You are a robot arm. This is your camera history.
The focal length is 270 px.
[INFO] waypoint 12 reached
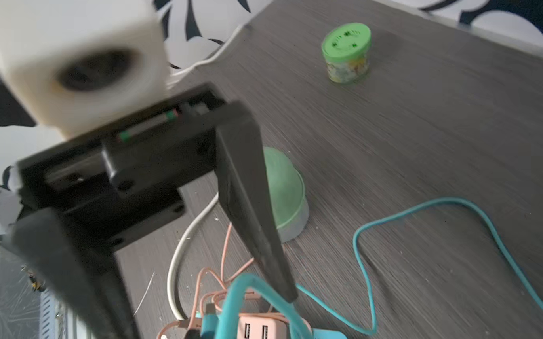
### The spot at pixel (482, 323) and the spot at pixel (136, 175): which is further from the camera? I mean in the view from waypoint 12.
the spot at pixel (482, 323)

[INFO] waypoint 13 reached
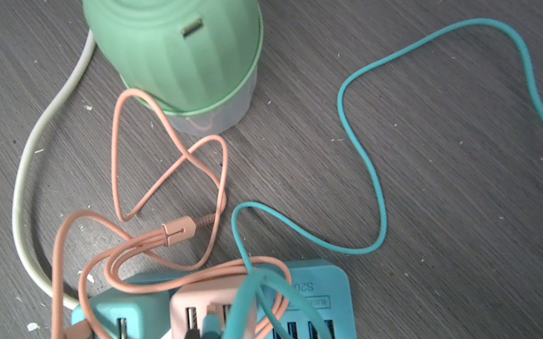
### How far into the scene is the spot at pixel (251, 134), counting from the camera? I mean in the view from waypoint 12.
roughly 12.4 centimetres

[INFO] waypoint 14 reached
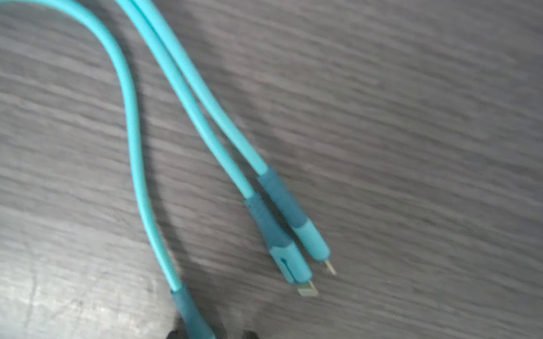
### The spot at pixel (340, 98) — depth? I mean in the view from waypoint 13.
roughly 21.5 centimetres

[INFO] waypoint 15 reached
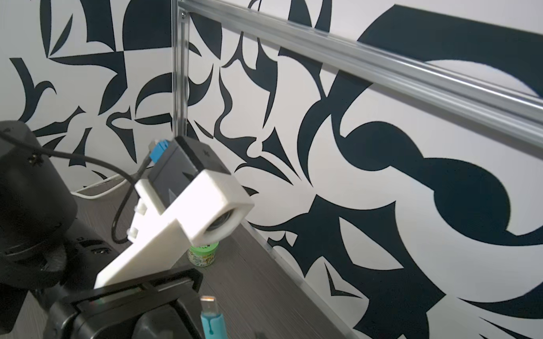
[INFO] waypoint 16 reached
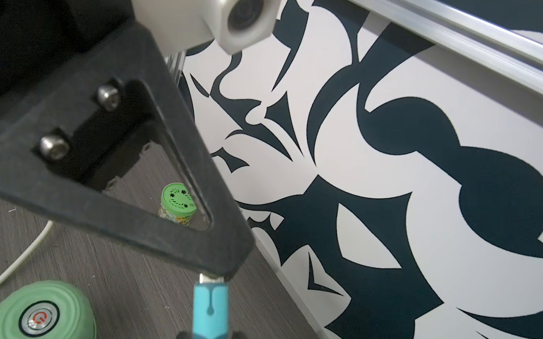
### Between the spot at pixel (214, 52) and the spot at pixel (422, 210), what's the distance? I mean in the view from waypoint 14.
roughly 8.3 centimetres

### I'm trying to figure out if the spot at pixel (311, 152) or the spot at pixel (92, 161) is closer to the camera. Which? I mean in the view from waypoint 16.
the spot at pixel (92, 161)

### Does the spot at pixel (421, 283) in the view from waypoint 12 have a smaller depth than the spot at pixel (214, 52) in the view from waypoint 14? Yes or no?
no

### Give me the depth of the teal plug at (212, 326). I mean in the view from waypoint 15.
roughly 10.9 centimetres

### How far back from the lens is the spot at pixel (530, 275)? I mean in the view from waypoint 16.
roughly 31.8 centimetres

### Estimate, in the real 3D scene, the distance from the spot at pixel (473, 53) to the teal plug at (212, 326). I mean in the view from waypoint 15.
roughly 36.1 centimetres

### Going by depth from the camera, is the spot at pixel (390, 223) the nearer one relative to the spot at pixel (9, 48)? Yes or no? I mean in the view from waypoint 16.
no

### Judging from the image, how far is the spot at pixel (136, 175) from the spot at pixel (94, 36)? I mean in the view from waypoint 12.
roughly 6.6 centimetres

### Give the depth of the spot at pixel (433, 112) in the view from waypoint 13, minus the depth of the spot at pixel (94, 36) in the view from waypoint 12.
16.7 centimetres

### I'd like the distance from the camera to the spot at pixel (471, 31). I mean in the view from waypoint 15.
roughly 32.4 centimetres

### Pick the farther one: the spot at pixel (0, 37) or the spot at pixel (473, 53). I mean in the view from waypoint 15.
the spot at pixel (0, 37)

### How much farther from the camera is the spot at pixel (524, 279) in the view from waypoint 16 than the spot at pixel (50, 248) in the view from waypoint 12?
23.4 centimetres

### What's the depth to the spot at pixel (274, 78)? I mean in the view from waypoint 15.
roughly 53.1 centimetres

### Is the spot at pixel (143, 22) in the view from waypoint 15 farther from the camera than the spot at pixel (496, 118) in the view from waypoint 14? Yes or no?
yes

